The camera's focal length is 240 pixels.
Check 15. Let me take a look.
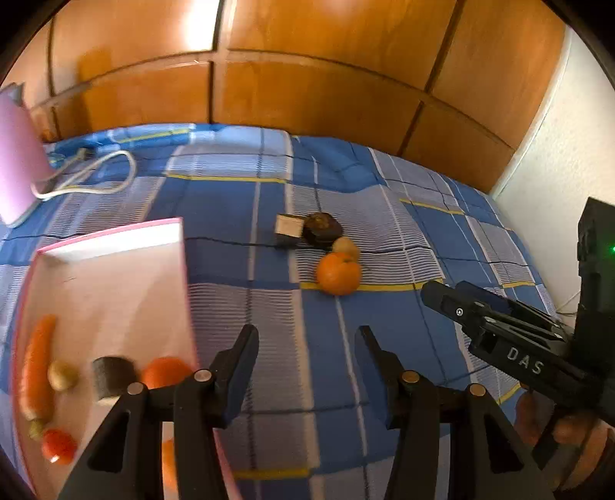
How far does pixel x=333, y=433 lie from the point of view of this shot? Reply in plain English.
Close to 5.4in.
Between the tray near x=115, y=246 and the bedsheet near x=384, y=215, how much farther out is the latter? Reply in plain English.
About 4.1in.
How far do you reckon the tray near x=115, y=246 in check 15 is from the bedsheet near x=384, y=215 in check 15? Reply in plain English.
~12.1in
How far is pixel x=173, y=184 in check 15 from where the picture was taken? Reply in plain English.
Its depth is about 10.1in.
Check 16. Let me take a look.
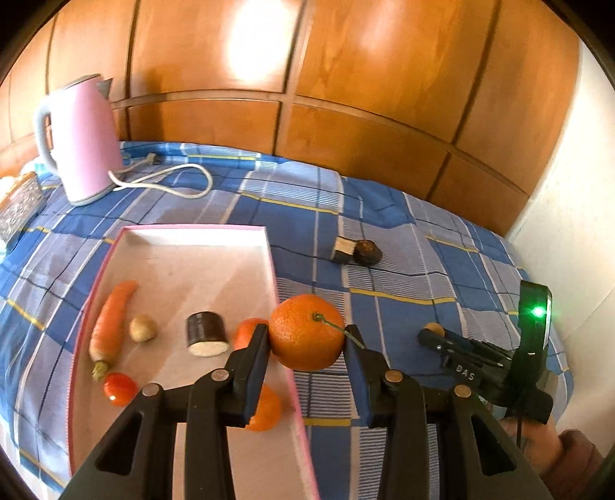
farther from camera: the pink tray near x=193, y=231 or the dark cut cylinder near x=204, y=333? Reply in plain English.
Farther: the pink tray
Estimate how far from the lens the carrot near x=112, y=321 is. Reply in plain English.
Approximately 6.0in.
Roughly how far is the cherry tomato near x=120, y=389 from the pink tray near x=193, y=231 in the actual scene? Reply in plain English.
It comes to 7.6in.
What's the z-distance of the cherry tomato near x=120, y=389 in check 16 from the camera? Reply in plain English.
Around 4.8in.
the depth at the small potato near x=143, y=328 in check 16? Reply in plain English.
Somewhere near 6.4in.
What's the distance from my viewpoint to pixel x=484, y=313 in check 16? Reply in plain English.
Maybe 11.8in.
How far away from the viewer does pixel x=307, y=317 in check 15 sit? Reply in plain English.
The depth is 7.7in.
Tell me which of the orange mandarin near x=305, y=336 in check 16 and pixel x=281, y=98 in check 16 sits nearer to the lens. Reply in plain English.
The orange mandarin near x=305, y=336 in check 16, by the look of it.
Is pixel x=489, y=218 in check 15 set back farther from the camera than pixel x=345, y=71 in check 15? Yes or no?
yes
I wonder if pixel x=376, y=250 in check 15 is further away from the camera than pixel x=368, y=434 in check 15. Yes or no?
yes
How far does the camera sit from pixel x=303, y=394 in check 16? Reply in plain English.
It's 7.1in away.
